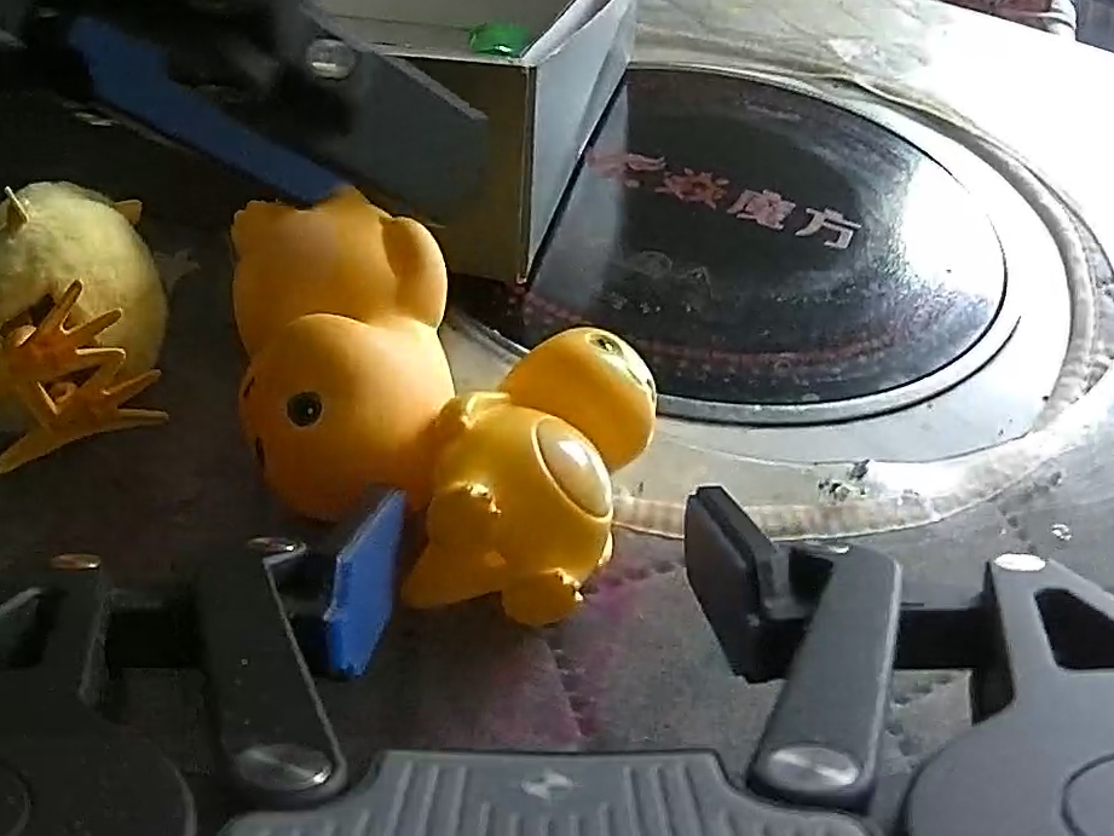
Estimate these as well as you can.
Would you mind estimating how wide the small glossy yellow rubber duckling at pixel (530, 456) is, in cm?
~3.3 centimetres

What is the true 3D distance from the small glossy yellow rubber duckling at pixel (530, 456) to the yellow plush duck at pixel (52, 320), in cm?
~11.2 centimetres

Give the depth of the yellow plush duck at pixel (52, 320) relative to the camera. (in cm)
~18.0 centimetres

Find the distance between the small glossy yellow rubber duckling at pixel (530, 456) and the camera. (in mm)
~159 millimetres

